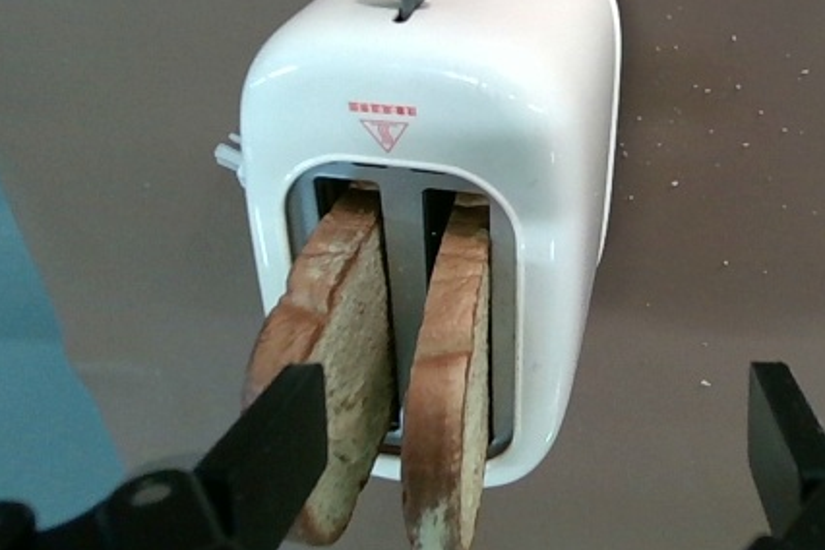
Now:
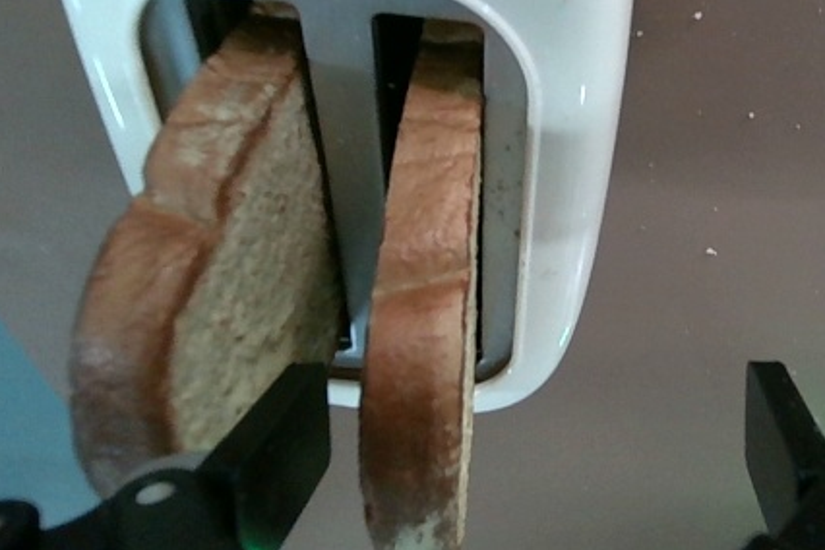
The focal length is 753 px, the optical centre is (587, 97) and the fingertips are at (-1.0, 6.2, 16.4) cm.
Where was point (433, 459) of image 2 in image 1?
[444, 459]
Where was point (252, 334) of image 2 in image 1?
[339, 392]
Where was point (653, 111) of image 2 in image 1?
[646, 261]
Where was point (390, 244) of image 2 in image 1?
[425, 327]
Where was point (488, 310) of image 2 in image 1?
[497, 397]
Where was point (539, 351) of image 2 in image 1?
[534, 430]
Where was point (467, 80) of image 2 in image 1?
[480, 230]
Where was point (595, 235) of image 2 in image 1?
[571, 341]
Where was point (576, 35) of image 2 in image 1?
[544, 202]
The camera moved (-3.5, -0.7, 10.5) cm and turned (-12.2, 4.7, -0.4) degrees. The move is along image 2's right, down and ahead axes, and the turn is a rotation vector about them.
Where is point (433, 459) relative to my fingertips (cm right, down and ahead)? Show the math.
Same point in image 1: (444, 459)
Lens distortion: small
Corrected for the turn = (444, 459) rotated by (12.2, -4.7, 0.4) degrees = (390, 281)
Shift in y = 281 - 459 = -178 px
Pixels from centre = 281 - 97 = 184 px
Depth = (focal length * move down - pixels from centre * move ahead) / shift = (753 * (-0.7) - 184 * 10.5) / (-178) = (-527.1 - 1932) / (-178) = -2459.1 / (-178) = 13.8 cm
Right of the camera = (x - centre x) * depth / focal length = (433 - 587) * 13.8 / 753 = -2.8 cm
Down from the camera = (y - centre y) * depth / focal length = (459 - 97) * 13.8 / 753 = 6.6 cm
From the fingertips = (right, down, depth) - fingertips = (-2.8, 6.6, 13.8) - (-1.0, 6.2, 16.4) = (-1.8, 0.4, -2.6) cm
Is that point where the fingertips would close? maybe
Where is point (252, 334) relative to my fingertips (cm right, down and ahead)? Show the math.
Same point in image 1: (339, 392)
Lens distortion: small
Corrected for the turn = (339, 392) rotated by (12.2, -4.7, 0.4) degrees = (284, 223)
Shift in y = 223 - 334 = -111 px
Pixels from centre = 223 - 97 = 126 px
Depth = (focal length * move down - pixels from centre * move ahead) / shift = (753 * (-0.7) - 126 * 10.5) / (-111) = (-527.1 - 1323) / (-111) = -1850.1 / (-111) = 16.7 cm
Right of the camera = (x - centre x) * depth / focal length = (252 - 587) * 16.7 / 753 = -7.4 cm
Down from the camera = (y - centre y) * depth / focal length = (334 - 97) * 16.7 / 753 = 5.3 cm
From the fingertips = (right, down, depth) - fingertips = (-7.4, 5.3, 16.7) - (-1.0, 6.2, 16.4) = (-6.4, -0.9, 0.3) cm
Is that point where the fingertips would close? no
